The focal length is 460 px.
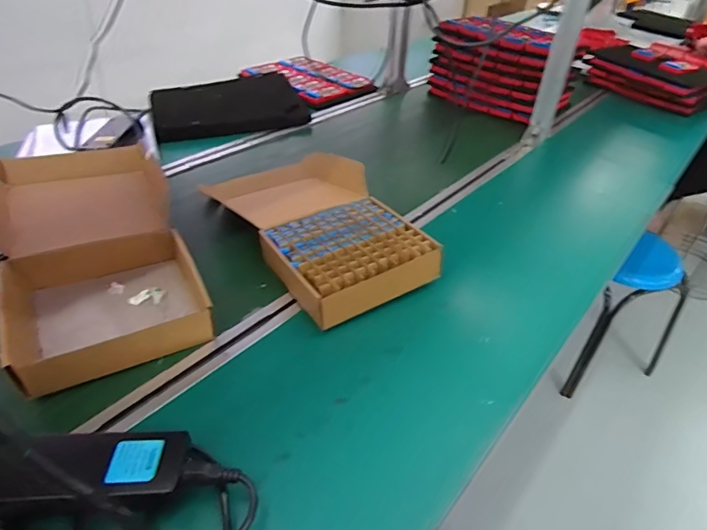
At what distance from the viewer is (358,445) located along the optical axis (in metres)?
0.489

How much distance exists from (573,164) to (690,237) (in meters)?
1.090

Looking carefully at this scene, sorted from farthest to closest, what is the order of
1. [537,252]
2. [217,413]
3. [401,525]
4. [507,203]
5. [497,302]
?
[507,203]
[537,252]
[497,302]
[217,413]
[401,525]

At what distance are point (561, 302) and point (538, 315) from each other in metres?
0.047

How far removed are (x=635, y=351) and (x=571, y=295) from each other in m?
1.063

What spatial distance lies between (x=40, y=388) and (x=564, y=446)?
1289mm

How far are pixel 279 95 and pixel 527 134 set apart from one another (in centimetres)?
61.9

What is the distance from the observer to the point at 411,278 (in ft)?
2.076

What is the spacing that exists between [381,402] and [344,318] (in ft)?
0.401

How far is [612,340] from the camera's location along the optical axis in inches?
58.36

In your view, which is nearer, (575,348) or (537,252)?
(537,252)

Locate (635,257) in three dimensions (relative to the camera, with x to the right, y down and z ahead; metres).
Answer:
(0.795, -0.020, 1.230)

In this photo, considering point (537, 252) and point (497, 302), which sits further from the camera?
point (537, 252)

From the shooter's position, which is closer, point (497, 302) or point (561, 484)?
point (497, 302)

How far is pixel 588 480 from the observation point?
1.214m

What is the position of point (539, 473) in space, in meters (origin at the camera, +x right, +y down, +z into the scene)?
(0.527, 0.590, 1.256)

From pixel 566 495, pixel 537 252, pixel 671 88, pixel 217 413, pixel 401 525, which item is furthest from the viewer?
pixel 671 88

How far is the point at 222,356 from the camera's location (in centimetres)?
57.2

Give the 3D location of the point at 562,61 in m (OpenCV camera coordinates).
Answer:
(0.476, -0.463, 1.005)

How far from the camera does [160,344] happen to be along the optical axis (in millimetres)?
555

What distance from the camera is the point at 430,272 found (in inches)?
25.44

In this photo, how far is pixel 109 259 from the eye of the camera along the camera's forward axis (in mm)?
654

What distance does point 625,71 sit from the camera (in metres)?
1.416
